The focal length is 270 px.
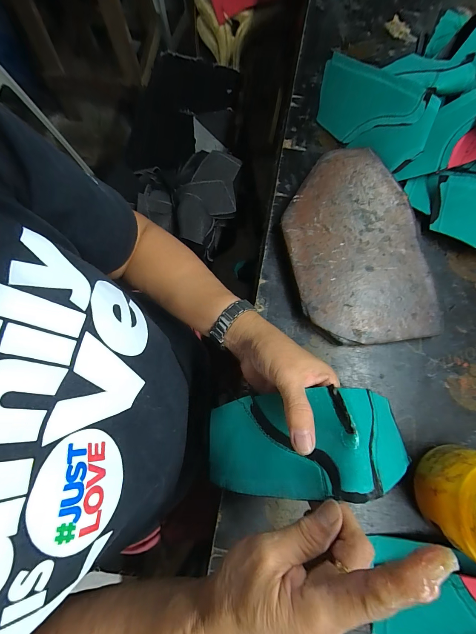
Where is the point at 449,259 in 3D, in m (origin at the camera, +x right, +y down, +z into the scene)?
(0.283, -0.077, 0.357)

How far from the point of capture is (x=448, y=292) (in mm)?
349

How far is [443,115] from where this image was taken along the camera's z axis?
0.339 m

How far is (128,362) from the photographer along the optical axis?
0.208 metres

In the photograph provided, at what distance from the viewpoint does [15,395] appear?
15.0cm

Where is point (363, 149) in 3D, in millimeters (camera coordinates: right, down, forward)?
(170, -227, 362)

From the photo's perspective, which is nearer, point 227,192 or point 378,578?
point 378,578

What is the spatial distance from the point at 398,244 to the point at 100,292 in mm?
343

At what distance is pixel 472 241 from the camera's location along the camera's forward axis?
0.338m

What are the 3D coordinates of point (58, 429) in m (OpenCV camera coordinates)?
(-0.116, 0.073, 0.173)

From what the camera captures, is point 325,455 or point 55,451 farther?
point 325,455

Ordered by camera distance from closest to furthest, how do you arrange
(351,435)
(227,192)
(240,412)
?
1. (351,435)
2. (240,412)
3. (227,192)

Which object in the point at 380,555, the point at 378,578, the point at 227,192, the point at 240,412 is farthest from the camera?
the point at 227,192

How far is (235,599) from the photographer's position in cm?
17.3

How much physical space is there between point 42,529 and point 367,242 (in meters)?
0.398

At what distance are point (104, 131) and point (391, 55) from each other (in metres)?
1.568

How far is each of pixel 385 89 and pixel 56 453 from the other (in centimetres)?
49.8

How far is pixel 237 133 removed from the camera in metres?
0.745

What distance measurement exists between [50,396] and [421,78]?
508 mm

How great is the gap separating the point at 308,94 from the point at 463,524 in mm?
550

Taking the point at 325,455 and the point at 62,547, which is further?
the point at 325,455

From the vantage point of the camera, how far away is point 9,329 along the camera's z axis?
14.4 cm

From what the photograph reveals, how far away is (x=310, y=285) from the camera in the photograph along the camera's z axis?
1.075 ft
